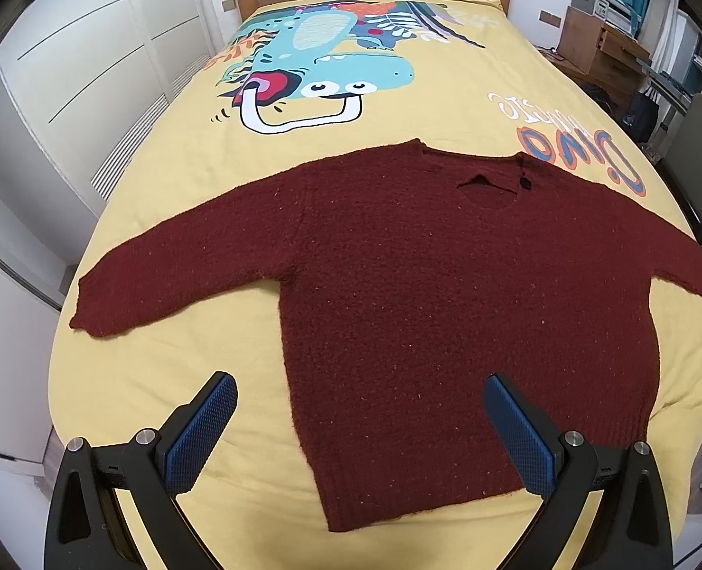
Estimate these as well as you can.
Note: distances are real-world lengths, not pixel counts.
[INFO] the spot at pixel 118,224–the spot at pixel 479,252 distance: 593 millimeters.
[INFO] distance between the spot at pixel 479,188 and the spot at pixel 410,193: 98 millimeters.
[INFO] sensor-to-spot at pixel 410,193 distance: 344 millimeters.
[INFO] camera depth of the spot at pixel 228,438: 247 millimeters.
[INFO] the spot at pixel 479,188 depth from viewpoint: 346 millimeters.
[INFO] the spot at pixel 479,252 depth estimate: 307 millimeters.
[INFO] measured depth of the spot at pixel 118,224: 409 millimeters.
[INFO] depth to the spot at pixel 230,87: 593 millimeters.
